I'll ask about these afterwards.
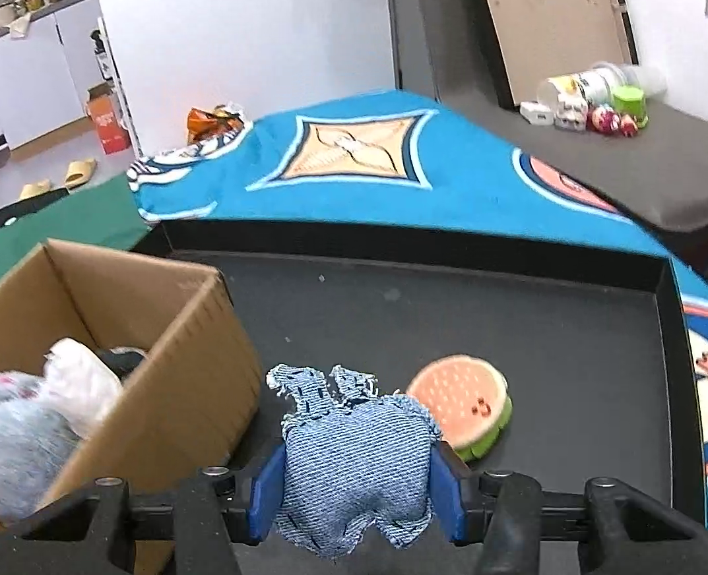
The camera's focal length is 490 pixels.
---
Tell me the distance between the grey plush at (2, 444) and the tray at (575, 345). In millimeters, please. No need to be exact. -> 330
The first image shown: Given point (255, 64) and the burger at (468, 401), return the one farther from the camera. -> point (255, 64)
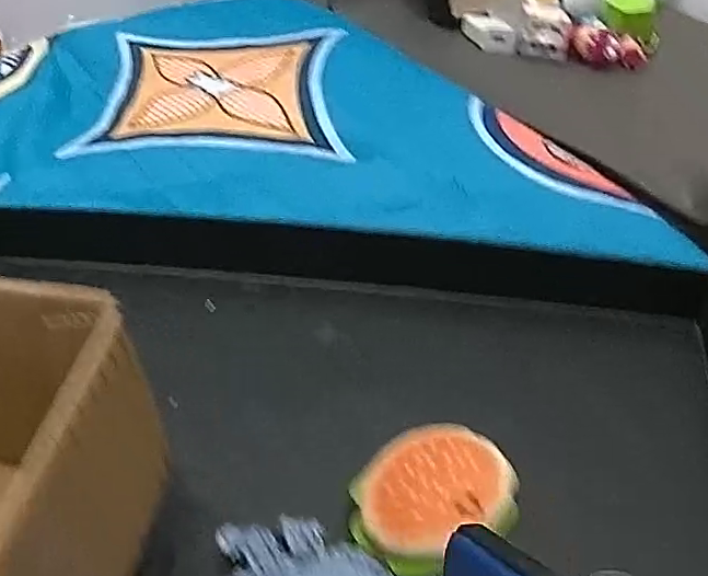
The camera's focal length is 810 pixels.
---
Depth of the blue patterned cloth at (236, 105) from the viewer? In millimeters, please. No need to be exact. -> 557
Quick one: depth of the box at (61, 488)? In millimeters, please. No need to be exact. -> 201
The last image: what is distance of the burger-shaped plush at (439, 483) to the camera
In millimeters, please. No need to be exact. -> 284
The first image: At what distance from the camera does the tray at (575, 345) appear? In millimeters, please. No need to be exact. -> 283
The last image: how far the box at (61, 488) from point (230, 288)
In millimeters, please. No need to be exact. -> 207
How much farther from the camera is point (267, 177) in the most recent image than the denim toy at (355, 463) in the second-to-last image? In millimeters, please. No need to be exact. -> 371
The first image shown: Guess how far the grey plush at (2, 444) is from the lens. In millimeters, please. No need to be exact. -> 190
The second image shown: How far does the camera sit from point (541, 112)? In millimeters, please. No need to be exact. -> 644
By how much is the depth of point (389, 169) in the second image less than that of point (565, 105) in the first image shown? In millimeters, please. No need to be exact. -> 120
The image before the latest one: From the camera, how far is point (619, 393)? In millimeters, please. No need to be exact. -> 252
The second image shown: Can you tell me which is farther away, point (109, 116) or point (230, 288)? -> point (109, 116)
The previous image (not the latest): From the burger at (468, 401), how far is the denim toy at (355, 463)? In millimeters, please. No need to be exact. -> 124
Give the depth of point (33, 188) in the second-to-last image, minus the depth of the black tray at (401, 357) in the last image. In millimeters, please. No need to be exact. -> 1333
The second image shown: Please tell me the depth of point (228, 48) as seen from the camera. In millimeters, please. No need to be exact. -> 626
